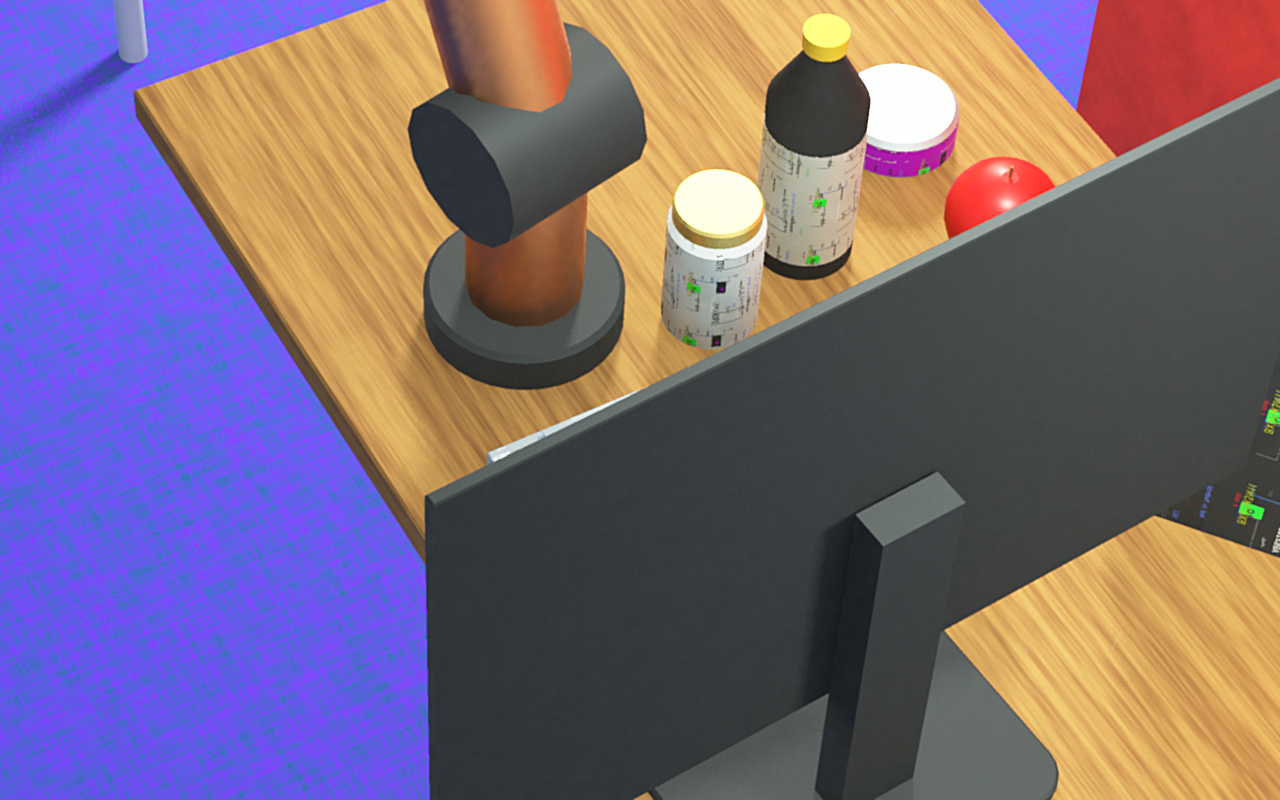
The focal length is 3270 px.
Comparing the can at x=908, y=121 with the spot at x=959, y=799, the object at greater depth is the can at x=908, y=121.
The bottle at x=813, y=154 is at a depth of 213 cm.
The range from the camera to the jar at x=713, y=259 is 211 cm.
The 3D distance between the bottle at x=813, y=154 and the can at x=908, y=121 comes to 17 cm.
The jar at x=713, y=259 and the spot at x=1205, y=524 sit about 36 cm from each other.
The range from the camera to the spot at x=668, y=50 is 236 cm.
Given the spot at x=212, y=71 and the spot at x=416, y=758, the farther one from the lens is the spot at x=416, y=758.
